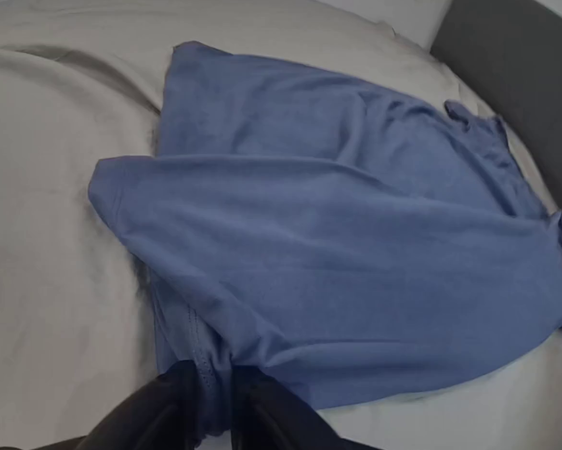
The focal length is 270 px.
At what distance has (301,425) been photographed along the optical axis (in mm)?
66

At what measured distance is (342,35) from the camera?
550 millimetres

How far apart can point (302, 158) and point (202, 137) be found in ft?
0.263

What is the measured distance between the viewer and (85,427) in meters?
0.080

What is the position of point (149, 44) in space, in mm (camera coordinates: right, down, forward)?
(-154, -241, 278)

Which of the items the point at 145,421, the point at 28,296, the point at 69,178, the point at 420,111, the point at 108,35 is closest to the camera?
the point at 145,421

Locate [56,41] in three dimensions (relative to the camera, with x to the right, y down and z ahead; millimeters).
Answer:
(-307, -292, 251)

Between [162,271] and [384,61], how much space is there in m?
0.616

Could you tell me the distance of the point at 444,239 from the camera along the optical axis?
0.244 meters

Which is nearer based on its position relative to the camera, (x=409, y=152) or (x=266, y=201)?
(x=266, y=201)

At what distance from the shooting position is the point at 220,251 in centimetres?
15.7

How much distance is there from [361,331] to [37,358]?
0.624 ft

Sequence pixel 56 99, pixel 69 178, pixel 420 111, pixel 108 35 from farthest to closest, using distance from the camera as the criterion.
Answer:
pixel 420 111, pixel 108 35, pixel 56 99, pixel 69 178

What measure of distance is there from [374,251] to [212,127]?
161mm

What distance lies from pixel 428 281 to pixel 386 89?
29.6 centimetres

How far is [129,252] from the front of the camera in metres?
0.131

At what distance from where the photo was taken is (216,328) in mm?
124

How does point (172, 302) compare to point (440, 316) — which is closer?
point (172, 302)

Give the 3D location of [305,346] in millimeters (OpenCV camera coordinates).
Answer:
(16, 68, 146)

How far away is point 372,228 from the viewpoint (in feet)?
0.698

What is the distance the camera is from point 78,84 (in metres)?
0.191

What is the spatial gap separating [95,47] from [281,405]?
1.350ft
